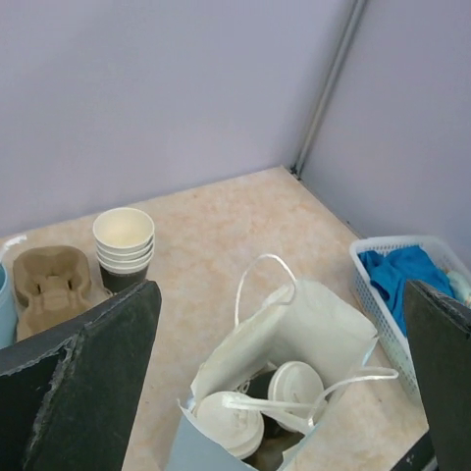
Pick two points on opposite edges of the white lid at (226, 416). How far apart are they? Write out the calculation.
Real span ≈ 8.4 cm
Edge pixels: (203, 399), (260, 440)
Span in the image = √((260 − 203)² + (440 − 399)²) = 70 px
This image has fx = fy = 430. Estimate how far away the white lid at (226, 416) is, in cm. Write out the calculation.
Distance = focal length × real span / span in the image = 430 × 8.4 / 70 = 51.6 cm
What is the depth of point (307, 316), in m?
0.55
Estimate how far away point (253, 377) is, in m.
0.64
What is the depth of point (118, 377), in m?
0.11
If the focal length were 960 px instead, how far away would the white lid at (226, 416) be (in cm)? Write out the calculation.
Distance = focal length × real span / span in the image = 960 × 8.4 / 70 = 115.2 cm
